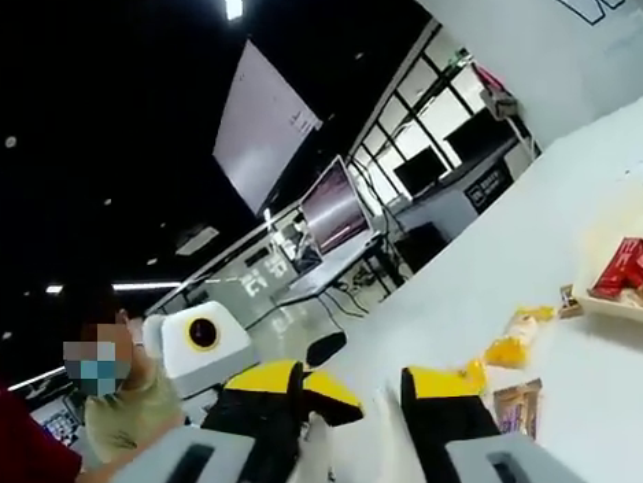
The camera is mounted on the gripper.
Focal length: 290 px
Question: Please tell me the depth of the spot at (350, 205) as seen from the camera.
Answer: Approximately 80.8cm

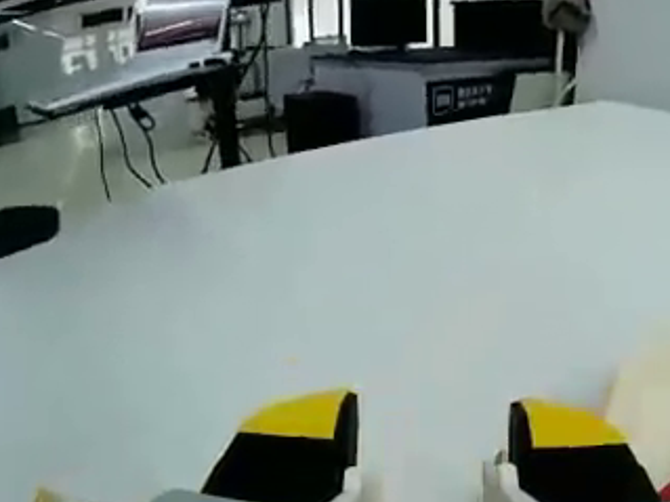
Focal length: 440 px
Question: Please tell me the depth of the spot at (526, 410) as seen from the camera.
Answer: Approximately 10.0cm

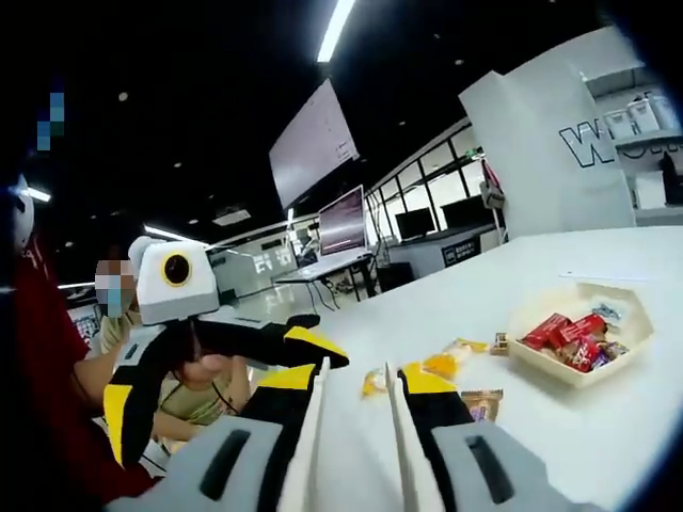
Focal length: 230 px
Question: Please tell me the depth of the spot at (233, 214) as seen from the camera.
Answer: Approximately 441.3cm

